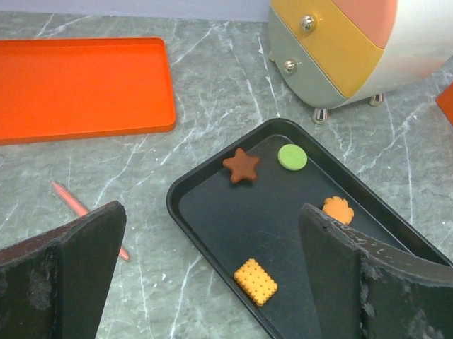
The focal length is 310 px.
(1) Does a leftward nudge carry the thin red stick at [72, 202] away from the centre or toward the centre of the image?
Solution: away from the centre
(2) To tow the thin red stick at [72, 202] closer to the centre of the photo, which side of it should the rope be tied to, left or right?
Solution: right
